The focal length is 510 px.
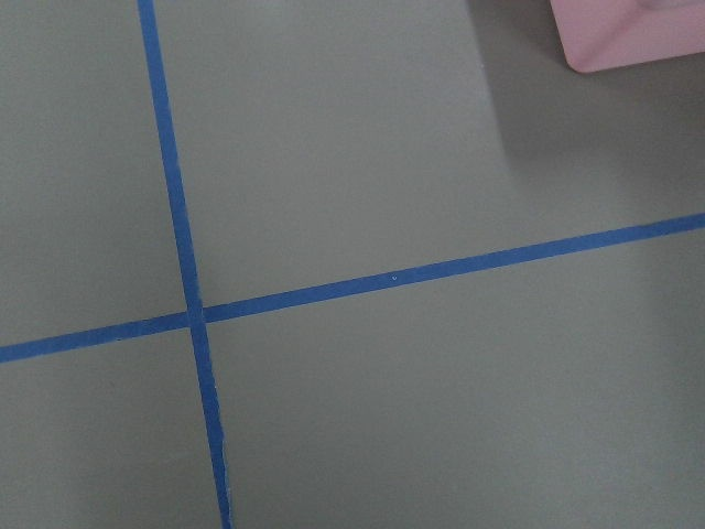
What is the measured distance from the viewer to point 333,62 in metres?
0.350

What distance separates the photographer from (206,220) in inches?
13.13

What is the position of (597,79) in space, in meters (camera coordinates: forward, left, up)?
(0.360, -0.172, 0.132)

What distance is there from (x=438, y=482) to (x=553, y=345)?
11.6cm

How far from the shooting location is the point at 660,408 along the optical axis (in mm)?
338

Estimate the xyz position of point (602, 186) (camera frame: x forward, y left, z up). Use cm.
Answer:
(35.1, -17.1, 5.5)

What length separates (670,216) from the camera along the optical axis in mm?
352

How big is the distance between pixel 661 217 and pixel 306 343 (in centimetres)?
25.7

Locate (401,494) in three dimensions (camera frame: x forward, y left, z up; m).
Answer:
(0.323, -0.031, -0.143)

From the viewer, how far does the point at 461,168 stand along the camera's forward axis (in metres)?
0.347

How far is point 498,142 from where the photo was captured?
1.149 ft

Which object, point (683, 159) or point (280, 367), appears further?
point (683, 159)

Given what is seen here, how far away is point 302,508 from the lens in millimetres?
318

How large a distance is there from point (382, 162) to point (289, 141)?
0.210ft

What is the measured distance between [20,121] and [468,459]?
0.364 metres

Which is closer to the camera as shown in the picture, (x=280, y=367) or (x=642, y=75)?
(x=280, y=367)

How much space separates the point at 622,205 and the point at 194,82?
11.91 inches

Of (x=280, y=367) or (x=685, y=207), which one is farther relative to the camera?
(x=685, y=207)

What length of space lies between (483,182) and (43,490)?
1.113ft

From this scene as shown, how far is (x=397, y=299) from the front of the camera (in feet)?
1.101

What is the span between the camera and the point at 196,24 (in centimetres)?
34.8
